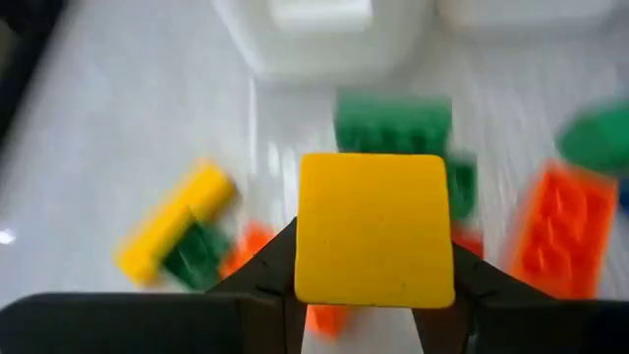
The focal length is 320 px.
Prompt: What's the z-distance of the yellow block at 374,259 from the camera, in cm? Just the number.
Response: 6.2

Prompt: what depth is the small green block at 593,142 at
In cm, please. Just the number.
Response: 16.4

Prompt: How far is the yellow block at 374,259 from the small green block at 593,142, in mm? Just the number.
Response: 171

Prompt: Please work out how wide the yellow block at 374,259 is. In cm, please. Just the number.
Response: 3.0

